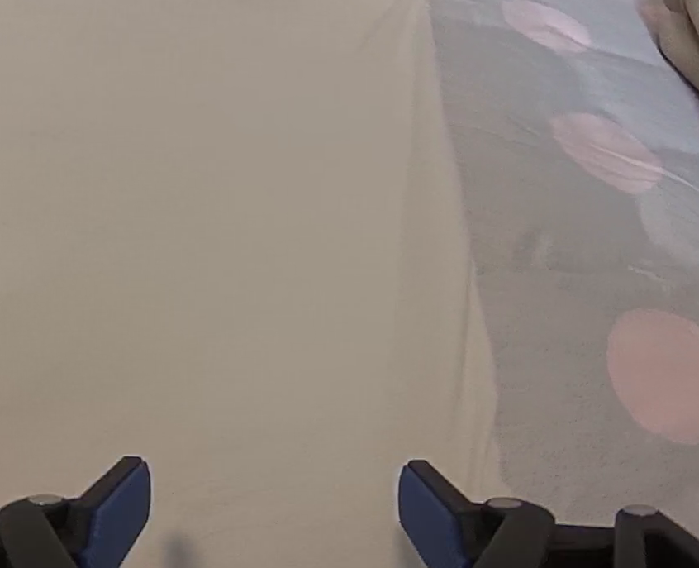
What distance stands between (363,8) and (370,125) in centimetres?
13.3

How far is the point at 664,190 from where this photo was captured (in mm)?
322

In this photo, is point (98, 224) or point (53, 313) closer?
point (53, 313)

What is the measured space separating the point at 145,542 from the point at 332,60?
277 millimetres

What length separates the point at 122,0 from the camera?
378mm

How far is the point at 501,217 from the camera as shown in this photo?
0.940ft

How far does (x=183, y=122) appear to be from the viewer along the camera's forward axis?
29.8 cm

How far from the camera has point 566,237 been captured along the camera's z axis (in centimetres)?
28.5

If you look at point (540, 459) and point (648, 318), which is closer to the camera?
point (540, 459)

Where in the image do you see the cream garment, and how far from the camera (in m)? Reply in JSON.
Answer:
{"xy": [90, 231], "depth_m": 0.249}

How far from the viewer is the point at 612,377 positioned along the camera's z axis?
0.240 meters

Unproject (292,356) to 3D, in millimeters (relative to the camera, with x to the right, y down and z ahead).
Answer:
(-21, 26, 225)

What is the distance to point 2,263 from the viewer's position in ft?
0.763

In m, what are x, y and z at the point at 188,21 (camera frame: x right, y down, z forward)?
(-0.098, -0.170, 0.363)

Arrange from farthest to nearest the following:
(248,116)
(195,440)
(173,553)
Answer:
1. (248,116)
2. (195,440)
3. (173,553)

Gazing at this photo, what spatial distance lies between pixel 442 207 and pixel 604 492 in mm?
143

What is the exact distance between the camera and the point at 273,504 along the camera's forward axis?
0.191m

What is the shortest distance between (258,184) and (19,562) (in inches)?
8.85
